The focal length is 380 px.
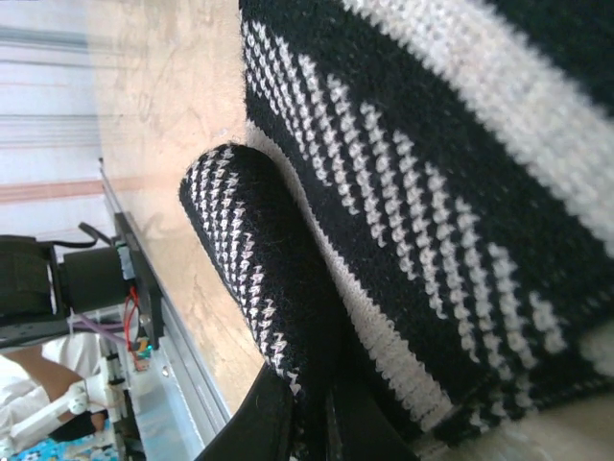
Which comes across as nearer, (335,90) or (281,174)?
(335,90)

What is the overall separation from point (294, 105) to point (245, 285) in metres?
0.042

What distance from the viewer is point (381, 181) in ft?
0.237

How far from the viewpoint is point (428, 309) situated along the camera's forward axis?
0.229 feet

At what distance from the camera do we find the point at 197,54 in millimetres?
158

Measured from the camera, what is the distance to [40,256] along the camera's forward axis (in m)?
0.347

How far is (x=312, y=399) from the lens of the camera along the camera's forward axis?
2.66 inches

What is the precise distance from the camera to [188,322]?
249 millimetres

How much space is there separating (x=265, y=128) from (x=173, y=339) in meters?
0.255

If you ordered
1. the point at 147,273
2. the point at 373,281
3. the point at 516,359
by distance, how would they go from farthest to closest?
1. the point at 147,273
2. the point at 373,281
3. the point at 516,359

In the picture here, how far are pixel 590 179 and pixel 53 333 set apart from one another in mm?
423

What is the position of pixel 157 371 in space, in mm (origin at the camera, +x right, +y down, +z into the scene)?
(-147, 143, 376)

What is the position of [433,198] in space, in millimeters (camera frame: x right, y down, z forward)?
(22, -5, 64)

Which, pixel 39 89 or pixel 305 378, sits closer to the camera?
pixel 305 378

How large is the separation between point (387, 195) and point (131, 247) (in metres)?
0.364

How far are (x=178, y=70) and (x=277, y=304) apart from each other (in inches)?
5.93

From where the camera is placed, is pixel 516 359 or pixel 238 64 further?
pixel 238 64

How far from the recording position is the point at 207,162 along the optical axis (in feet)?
0.304

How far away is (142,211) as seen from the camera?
0.338 metres

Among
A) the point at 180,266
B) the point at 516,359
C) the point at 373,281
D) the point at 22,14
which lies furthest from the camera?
the point at 22,14

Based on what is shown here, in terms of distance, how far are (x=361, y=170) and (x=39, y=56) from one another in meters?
0.649

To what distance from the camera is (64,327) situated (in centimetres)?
35.5

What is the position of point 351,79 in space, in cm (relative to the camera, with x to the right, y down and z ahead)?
(0.9, -2.8, 7.1)
